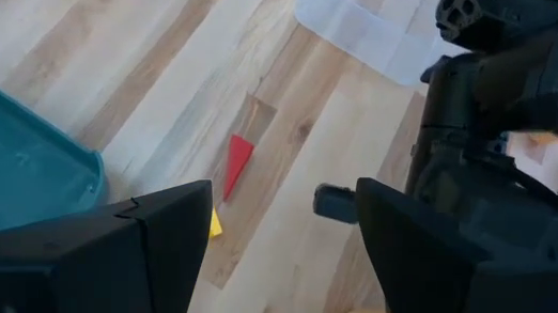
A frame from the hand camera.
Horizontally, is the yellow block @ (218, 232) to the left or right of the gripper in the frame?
left

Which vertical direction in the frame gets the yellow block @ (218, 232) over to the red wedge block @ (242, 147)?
up

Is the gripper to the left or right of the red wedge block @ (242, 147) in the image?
right

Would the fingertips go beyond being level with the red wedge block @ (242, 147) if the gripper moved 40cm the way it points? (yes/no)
yes

